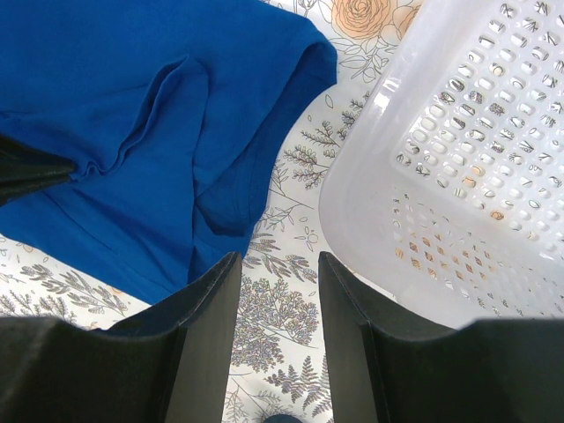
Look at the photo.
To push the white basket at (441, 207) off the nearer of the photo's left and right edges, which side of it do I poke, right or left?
Left

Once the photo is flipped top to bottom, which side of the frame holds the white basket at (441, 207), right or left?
Right

